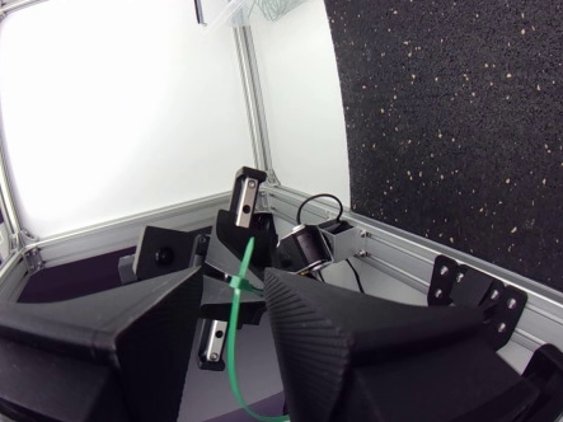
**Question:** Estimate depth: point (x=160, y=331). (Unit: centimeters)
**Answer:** It's about 5.8 centimeters away.

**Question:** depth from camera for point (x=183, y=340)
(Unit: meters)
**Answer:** Depth: 0.076 meters.

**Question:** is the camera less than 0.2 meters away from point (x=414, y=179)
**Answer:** no

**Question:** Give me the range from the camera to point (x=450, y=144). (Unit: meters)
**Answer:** I'd estimate 0.336 meters.

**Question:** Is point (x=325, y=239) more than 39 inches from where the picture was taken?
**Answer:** no

